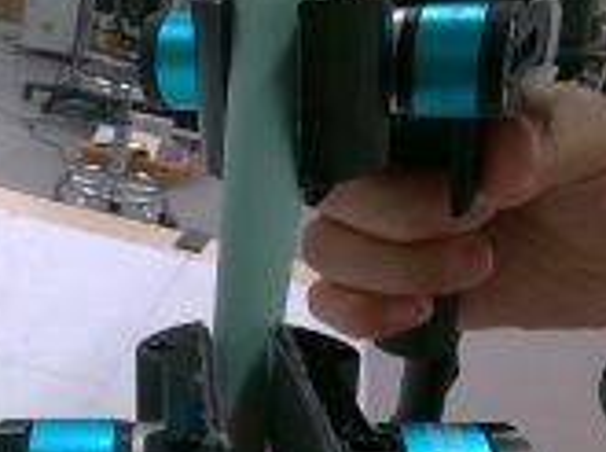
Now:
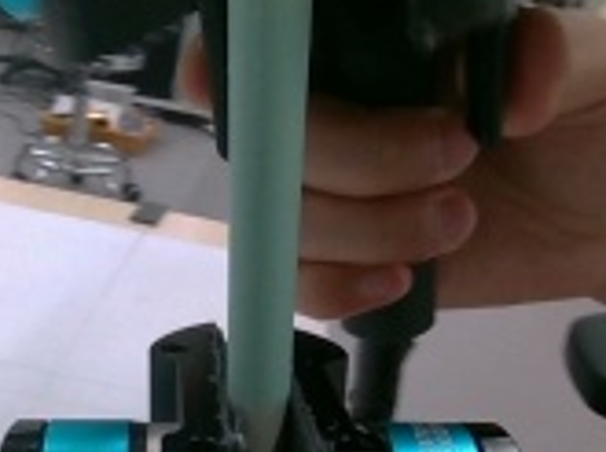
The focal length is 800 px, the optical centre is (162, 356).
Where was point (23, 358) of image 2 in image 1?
[75, 369]
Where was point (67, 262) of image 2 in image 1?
[116, 282]
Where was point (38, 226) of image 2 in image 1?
[88, 247]
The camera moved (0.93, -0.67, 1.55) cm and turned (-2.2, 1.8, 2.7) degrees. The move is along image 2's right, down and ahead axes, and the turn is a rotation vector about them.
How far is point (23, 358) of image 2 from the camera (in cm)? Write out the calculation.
Match in image 1: (75, 369)
Lens distortion: small
Without the rotation = (75, 369) rotated by (2.2, -1.8, -2.7) degrees = (49, 343)
Disparity in x = 49 - 23 = 26 px
Pixels from centre = 49 - 162 = -113 px
Depth = (focal length * move right - pixels from centre * move ahead) / disparity = (800 * 0.93 - (-113) * 1.55) / 26 = (744 - (-175.15)) / 26 = 919.15 / 26 = 35.4 cm
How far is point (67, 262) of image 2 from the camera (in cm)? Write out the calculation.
Match in image 1: (116, 282)
Lens distortion: small
Without the rotation = (116, 282) rotated by (2.2, -1.8, -2.7) degrees = (86, 254)
Disparity in x = 86 - 67 = 19 px
Pixels from centre = 86 - 162 = -76 px
Depth = (focal length * move right - pixels from centre * move ahead) / disparity = (800 * 0.93 - (-76) * 1.55) / 19 = (744 - (-117.8)) / 19 = 861.8 / 19 = 45.4 cm
